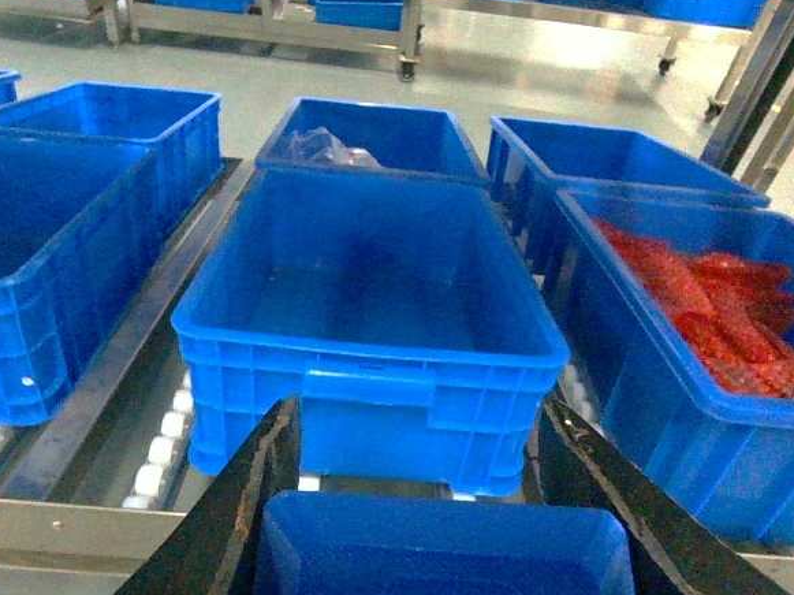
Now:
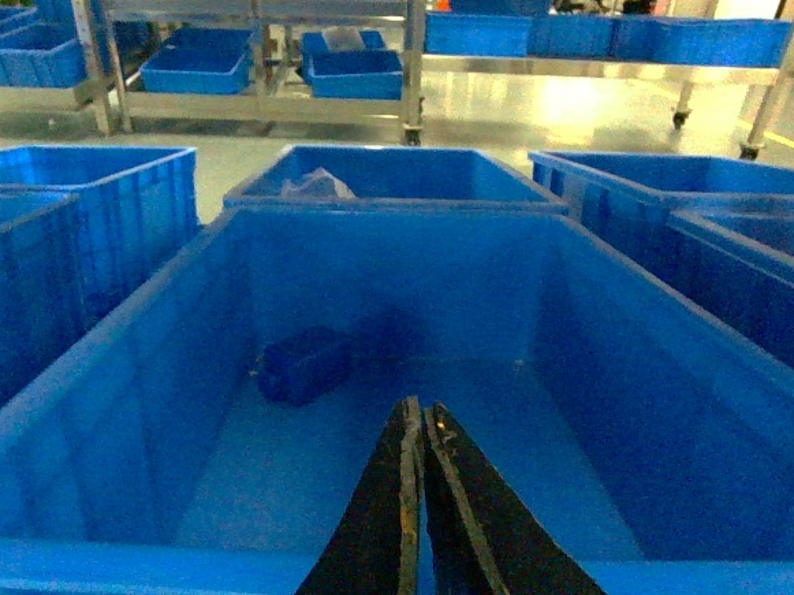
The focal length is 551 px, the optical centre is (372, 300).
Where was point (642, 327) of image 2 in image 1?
[499, 268]
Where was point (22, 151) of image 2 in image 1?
[77, 87]
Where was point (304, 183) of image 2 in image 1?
[308, 136]
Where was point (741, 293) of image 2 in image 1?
[578, 250]
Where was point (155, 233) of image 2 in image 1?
[192, 167]
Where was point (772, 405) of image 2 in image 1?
[526, 309]
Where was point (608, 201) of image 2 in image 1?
[530, 173]
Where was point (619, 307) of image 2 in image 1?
[494, 255]
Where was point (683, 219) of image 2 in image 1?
[559, 196]
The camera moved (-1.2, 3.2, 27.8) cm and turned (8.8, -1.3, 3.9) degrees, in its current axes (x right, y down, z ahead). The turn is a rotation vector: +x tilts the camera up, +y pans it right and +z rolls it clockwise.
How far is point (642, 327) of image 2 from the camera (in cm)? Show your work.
Same point in image 1: (499, 268)
Lens distortion: small
Without the rotation = (499, 268) rotated by (-8.8, 1.3, -3.9) degrees = (513, 344)
Shift in x = 513 - 642 = -129 px
Pixels from centre = 513 - 372 = 141 px
Depth = (focal length * move right - pixels from centre * move ahead) / shift = (551 * (-1.2) - 141 * 27.8) / (-129) = (-661.2 - 3919.8) / (-129) = -4581 / (-129) = 35.5 cm
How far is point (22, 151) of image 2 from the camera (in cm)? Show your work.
Same point in image 1: (77, 87)
Lens distortion: small
Without the rotation = (77, 87) rotated by (-8.8, 1.3, -3.9) degrees = (95, 200)
Shift in x = 95 - 22 = 73 px
Pixels from centre = 95 - 372 = -277 px
Depth = (focal length * move right - pixels from centre * move ahead) / shift = (551 * (-1.2) - (-277) * 27.8) / 73 = (-661.2 - (-7700.6)) / 73 = 7039.4 / 73 = 96.4 cm
